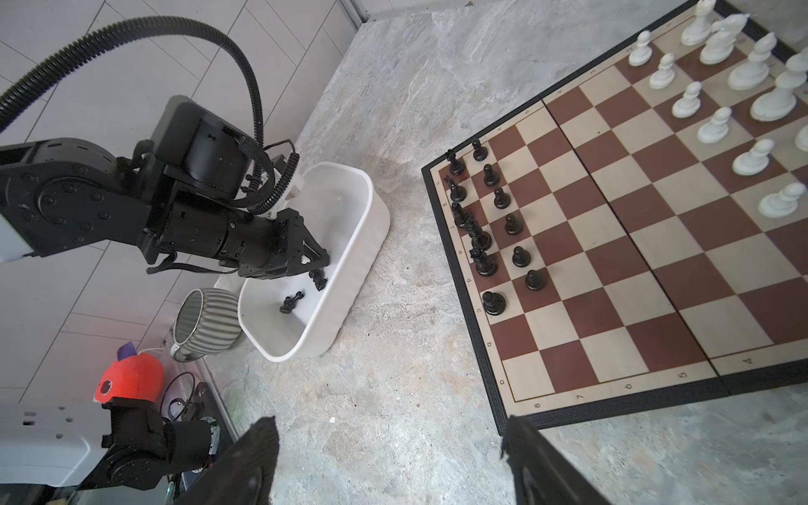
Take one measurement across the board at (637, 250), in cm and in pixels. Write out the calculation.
True size ≈ 30.4 cm
Opposite edges: (601, 56), (666, 406)
Apparent size = √((666 - 601)² + (406 - 56)²) = 356 px
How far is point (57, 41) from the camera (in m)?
0.401
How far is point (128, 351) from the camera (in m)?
0.532
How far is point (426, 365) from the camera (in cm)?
30.4
